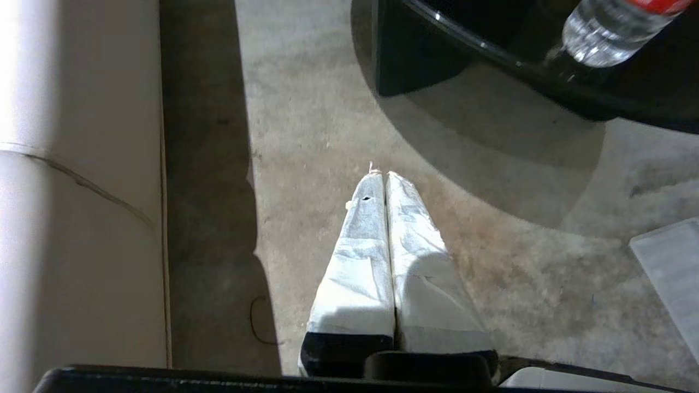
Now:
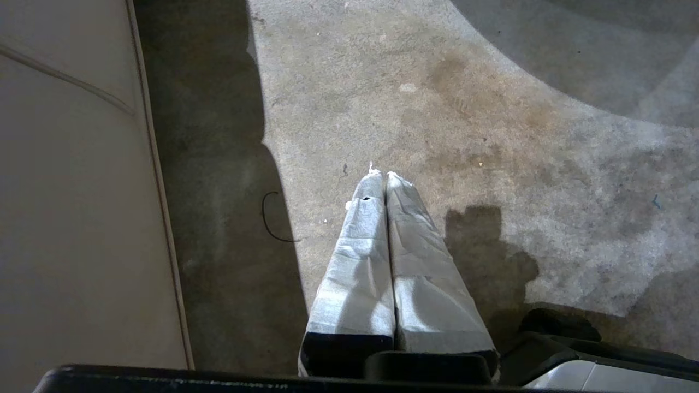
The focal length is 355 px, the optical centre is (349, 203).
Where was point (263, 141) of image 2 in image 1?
[255, 252]
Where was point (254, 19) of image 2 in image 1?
[254, 155]
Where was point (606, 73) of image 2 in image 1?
[533, 196]
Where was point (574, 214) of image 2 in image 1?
[527, 314]
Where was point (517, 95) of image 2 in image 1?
[466, 213]
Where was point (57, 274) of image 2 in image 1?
[96, 353]
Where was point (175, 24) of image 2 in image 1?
[189, 158]
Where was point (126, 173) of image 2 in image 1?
[146, 275]
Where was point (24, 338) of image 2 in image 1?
out of view
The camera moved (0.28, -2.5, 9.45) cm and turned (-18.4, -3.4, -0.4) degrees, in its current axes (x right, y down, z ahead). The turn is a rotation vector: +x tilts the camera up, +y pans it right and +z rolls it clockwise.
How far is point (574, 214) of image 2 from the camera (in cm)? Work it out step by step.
Match in image 1: (527, 314)
Lens distortion: small
With the camera's turn undone = (527, 314) rotated by (18.4, 3.4, 0.4) degrees = (545, 199)
Shift in x = 545 - 574 = -29 px
Pixels from centre = 545 - 349 = 196 px
Depth = (focal length * move right - pixels from centre * move ahead) / shift = (355 * 0.28 - 196 * 9.45) / (-29) = (99.4 - 1852.2) / (-29) = -1752.8 / (-29) = 60.4 cm
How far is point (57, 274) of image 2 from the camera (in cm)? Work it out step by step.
Match in image 1: (96, 353)
Lens distortion: small
With the camera's turn undone = (96, 353) rotated by (18.4, 3.4, 0.4) degrees = (143, 226)
Shift in x = 143 - 57 = 86 px
Pixels from centre = 143 - 349 = -206 px
Depth = (focal length * move right - pixels from centre * move ahead) / shift = (355 * 0.28 - (-206) * 9.45) / 86 = (99.4 - (-1946.7)) / 86 = 2046.1 / 86 = 23.8 cm
